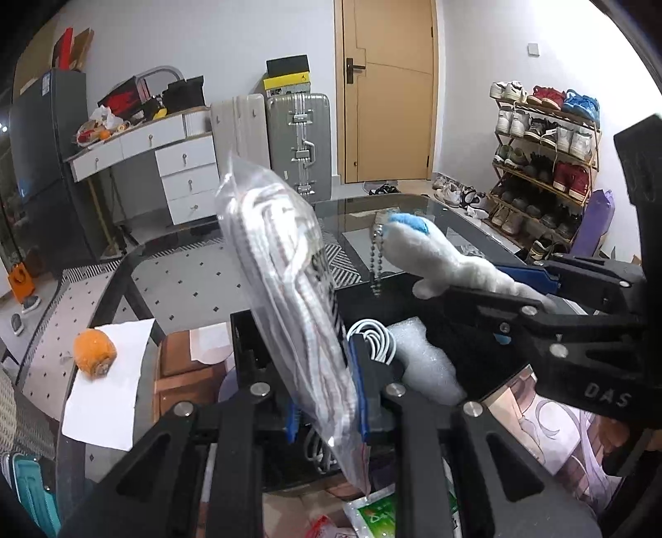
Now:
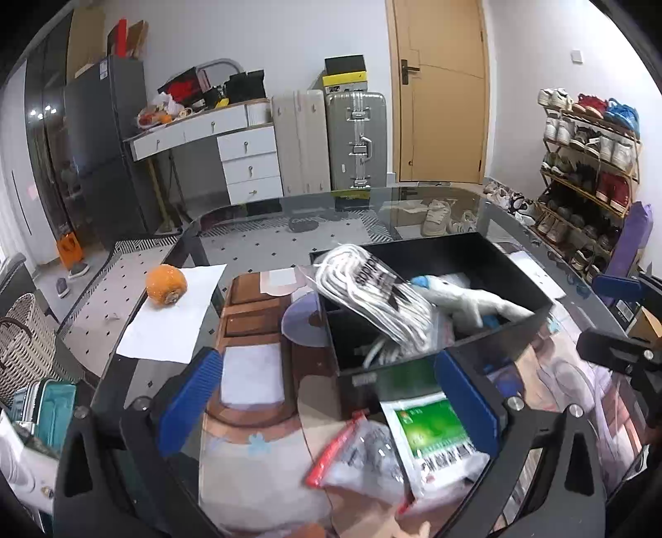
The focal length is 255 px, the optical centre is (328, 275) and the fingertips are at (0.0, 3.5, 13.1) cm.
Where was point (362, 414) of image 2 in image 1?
[323, 518]
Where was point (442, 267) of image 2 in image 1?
[393, 312]
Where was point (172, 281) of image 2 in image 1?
[98, 351]
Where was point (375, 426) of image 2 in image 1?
[339, 532]
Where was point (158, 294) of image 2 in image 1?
[87, 368]
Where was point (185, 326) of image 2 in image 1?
[120, 403]
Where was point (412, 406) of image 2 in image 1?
[377, 498]
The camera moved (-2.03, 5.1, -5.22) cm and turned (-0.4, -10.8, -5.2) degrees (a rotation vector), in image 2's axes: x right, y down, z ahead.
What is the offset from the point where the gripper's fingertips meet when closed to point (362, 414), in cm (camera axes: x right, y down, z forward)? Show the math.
Match in image 1: (323, 518)
Lens distortion: too large to triangulate
Estimated depth ≈ 15.7 cm
Right of the camera ≈ 2.4 cm
Down from the camera ≈ 9.6 cm
Offset = (right, down, depth) − fingertips = (2.4, 9.6, 15.7) − (0.0, 3.5, 13.1) = (2.4, 6.1, 2.6) cm
Would the fingertips close on that exact spot? no
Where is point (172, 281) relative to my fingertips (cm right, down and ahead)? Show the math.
Match in image 1: (98, 351)
Lens distortion: too large to triangulate
Estimated depth ≈ 27.2 cm
Right of the camera ≈ -19.3 cm
Down from the camera ≈ 0.7 cm
Offset = (right, down, depth) − fingertips = (-19.3, 0.7, 27.2) − (0.0, 3.5, 13.1) = (-19.3, -2.8, 14.1) cm
Would the fingertips close on that exact spot? no
